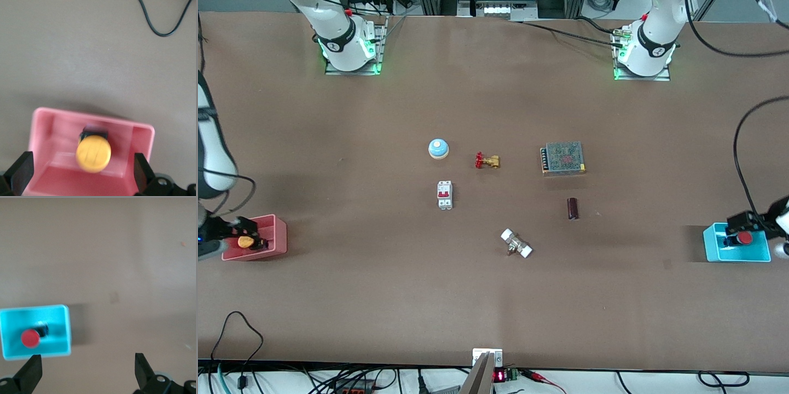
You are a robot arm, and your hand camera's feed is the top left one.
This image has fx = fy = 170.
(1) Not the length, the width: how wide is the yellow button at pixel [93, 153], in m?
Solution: Somewhere near 0.039 m.
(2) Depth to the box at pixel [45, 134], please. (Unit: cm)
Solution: The camera is 23.7 cm from the box at pixel [45, 134].
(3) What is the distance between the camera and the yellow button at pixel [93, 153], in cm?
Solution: Roughly 19.1 cm.
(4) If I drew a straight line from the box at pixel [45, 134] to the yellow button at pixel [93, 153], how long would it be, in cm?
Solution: Around 8.3 cm, point to point.
